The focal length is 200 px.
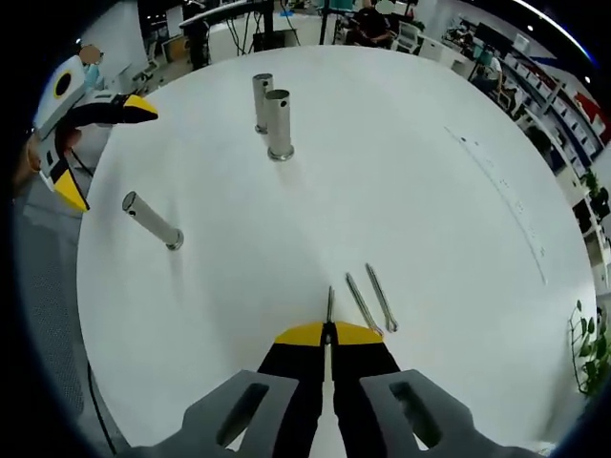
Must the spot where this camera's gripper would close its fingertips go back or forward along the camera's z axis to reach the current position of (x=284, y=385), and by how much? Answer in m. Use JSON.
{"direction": "back", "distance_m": 0.076}

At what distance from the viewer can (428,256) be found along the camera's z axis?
5.85 inches

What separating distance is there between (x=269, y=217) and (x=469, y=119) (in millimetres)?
430

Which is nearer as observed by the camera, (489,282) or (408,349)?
(408,349)

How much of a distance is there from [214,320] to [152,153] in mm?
224

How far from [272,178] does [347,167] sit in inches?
2.69

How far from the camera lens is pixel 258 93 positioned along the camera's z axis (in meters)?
0.152

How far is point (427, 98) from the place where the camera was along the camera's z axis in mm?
281

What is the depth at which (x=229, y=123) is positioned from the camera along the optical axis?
201 mm

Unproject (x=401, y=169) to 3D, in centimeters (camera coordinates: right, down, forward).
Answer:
(8.4, -6.4, 18.5)

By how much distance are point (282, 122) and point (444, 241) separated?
0.170m

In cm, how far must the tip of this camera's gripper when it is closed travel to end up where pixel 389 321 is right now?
4.6

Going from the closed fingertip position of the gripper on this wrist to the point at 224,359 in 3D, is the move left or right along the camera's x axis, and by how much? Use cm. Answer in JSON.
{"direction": "left", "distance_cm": 6.7}

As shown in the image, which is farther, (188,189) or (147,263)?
(188,189)

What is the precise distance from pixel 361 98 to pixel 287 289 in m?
0.270

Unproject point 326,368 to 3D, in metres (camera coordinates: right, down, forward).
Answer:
(0.005, 0.091, 0.114)

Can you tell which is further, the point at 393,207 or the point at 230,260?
the point at 393,207

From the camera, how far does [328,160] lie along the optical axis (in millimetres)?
181

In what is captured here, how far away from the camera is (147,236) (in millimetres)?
136

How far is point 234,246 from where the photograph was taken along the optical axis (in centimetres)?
14.0

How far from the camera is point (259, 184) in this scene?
0.164 metres

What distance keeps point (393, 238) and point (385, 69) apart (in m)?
0.428

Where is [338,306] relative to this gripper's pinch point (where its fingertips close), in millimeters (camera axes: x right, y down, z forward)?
(9, -13, 3)

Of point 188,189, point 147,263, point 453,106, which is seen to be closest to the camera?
point 147,263

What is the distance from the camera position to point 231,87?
9.68 inches

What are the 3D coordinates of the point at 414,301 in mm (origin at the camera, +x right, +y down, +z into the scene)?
(72, 50, 133)

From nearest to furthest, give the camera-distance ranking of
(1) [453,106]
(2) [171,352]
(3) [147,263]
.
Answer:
(2) [171,352], (3) [147,263], (1) [453,106]
